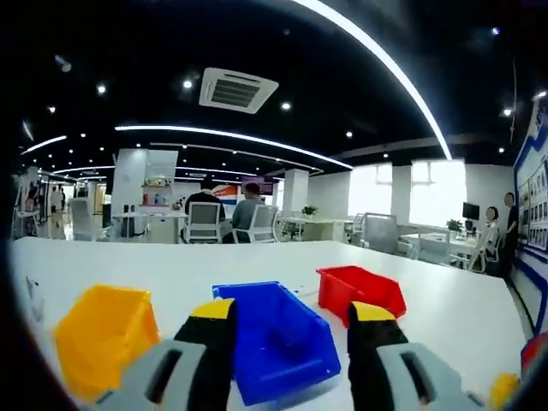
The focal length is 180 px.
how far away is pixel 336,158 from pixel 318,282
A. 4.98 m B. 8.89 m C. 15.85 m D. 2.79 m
A

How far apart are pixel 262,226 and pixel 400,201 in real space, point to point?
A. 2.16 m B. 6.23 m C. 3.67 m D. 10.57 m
C

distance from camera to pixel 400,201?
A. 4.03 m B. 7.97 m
A

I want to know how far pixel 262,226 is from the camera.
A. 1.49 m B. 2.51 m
B

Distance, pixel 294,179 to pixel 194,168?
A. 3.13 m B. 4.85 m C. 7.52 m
A

